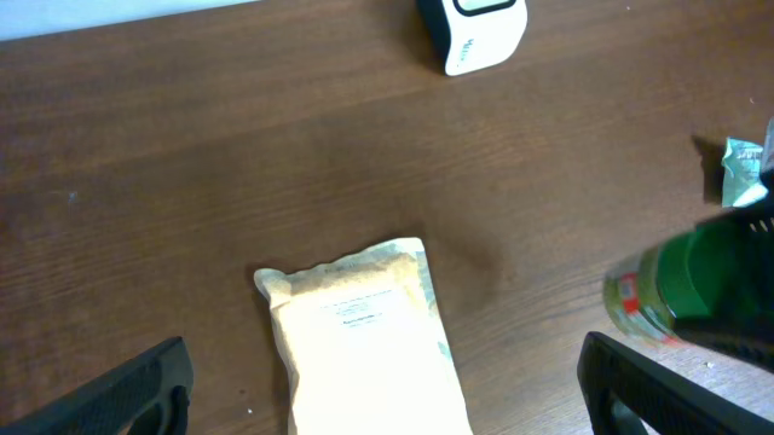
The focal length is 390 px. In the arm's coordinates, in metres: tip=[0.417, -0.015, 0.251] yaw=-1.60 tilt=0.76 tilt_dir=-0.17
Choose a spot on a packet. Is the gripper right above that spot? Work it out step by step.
Packet: pixel (358, 328)
Where the gripper would land: (347, 342)
Error right in the image ≈ 0.009 m
Error up in the image ≈ 0.011 m
Image right, in the arm's axes = (cos(yaw), sin(yaw)) = (cos(-1.60), sin(-1.60)) = (-0.029, -1.000)
Image up, in the arm's axes = (-sin(yaw), cos(yaw)) = (1.000, -0.029)
Move = error right × image right + error up × image up = 0.009 × (-0.029, -1.000) + 0.011 × (1.000, -0.029) = (0.011, -0.009) m
Goal = tip + move = (0.417, -0.015) + (0.011, -0.009) = (0.428, -0.024) m
Distance to move = √(0.011² + (-0.009)²) = 0.014 m
Lined up (within 0.02 m)? 0.014 < 0.02, so yes
